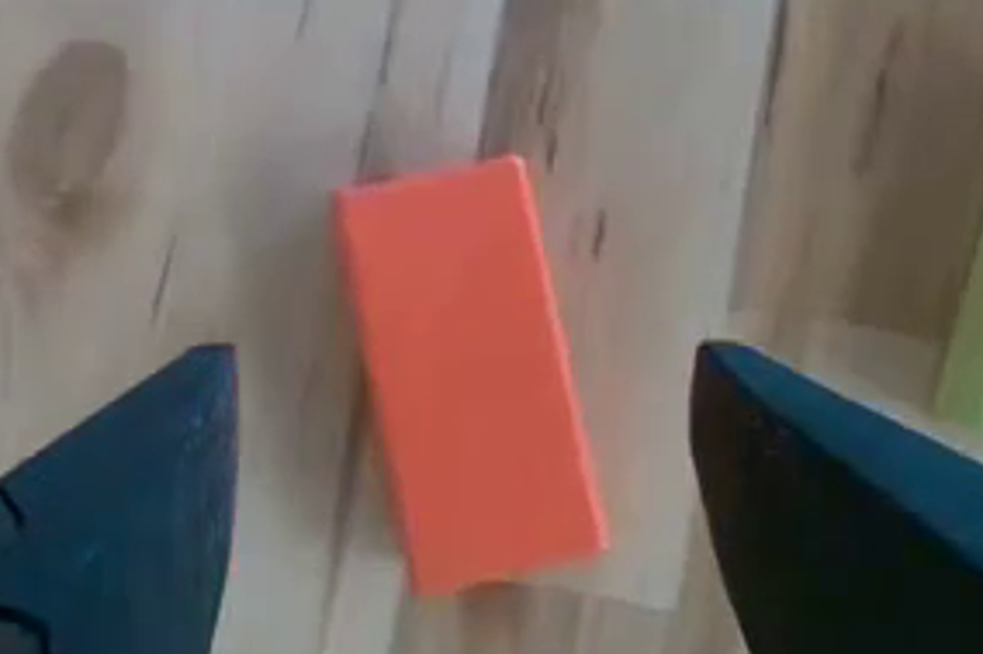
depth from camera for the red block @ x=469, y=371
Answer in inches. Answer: Roughly 6.6 inches.
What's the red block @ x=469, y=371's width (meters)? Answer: Close to 0.029 meters.
